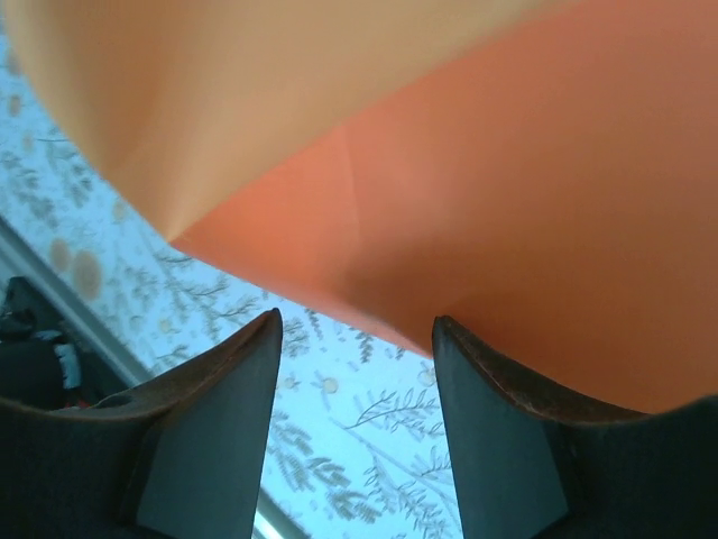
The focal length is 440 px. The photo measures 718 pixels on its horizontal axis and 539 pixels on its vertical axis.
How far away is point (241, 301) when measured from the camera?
10.55 inches

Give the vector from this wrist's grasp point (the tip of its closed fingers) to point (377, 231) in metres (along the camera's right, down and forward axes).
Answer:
(0.007, -0.031, 0.003)

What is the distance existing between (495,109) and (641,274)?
6.3 cm

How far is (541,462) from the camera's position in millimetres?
60

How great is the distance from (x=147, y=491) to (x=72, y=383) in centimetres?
34.2

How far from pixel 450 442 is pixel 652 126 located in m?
0.102

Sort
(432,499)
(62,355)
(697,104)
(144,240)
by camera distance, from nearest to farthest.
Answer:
1. (697,104)
2. (432,499)
3. (144,240)
4. (62,355)

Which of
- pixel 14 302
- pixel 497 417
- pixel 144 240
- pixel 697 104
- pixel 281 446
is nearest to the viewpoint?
pixel 497 417

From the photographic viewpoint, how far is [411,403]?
8.60 inches

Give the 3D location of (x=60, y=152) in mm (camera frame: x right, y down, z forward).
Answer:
(-244, -93, 353)

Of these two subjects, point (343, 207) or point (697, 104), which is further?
point (343, 207)

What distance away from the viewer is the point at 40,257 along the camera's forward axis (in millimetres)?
377

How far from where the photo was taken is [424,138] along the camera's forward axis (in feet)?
0.465

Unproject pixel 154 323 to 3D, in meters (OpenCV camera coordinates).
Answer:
(-0.146, 0.040, 0.309)

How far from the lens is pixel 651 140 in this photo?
11.7 cm

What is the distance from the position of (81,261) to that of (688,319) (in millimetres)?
387

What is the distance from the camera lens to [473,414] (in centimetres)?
9.6

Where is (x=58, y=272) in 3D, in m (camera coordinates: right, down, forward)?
(-0.253, 0.004, 0.365)

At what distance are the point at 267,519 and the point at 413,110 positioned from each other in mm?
253

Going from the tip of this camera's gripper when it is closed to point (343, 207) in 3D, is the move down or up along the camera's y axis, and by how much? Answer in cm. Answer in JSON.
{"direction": "up", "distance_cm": 4.1}

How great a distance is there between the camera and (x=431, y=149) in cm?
14.1

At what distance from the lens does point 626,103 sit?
11.9 cm

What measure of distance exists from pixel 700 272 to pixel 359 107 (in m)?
0.112

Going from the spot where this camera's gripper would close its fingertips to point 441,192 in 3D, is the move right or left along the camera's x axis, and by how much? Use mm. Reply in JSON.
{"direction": "right", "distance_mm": 27}

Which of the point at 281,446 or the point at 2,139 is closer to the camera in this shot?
the point at 281,446

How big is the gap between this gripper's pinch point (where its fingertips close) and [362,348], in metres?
0.084

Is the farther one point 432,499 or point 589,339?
point 432,499
